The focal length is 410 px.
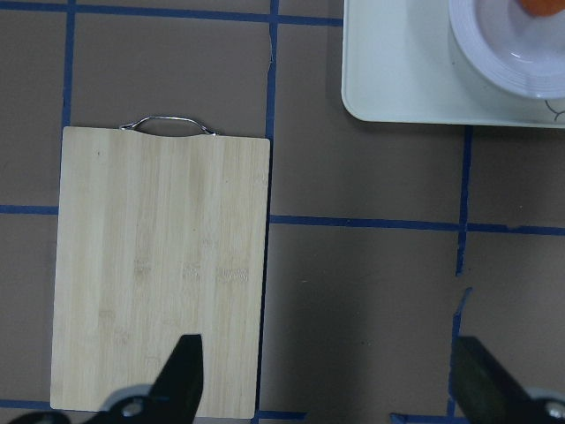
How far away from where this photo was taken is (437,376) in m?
0.504

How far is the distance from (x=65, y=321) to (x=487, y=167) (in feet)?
1.782

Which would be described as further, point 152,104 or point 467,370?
point 152,104

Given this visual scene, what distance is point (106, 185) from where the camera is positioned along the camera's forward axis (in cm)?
48.5

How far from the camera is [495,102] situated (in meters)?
0.497

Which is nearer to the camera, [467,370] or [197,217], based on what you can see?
[467,370]

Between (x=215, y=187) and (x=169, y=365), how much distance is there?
373 mm

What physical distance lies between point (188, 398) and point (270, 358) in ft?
1.289

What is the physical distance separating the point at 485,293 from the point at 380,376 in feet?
0.541

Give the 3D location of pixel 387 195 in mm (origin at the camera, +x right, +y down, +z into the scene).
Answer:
(123, -19, 499)

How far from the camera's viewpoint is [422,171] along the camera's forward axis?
1.636 feet

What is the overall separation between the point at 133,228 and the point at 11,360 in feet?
0.735

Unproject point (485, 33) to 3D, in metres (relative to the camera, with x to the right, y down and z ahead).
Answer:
(0.242, -0.216, 0.494)

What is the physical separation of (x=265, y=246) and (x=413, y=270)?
18.4 cm

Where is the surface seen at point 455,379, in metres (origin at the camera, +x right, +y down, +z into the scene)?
(0.060, 0.059, 0.144)

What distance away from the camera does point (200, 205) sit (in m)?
0.487

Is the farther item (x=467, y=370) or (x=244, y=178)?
(x=244, y=178)

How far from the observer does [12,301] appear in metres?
0.493

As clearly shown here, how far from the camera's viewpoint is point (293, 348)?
0.502 meters

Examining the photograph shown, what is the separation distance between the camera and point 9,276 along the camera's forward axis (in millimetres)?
492

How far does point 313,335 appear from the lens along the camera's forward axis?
502 millimetres
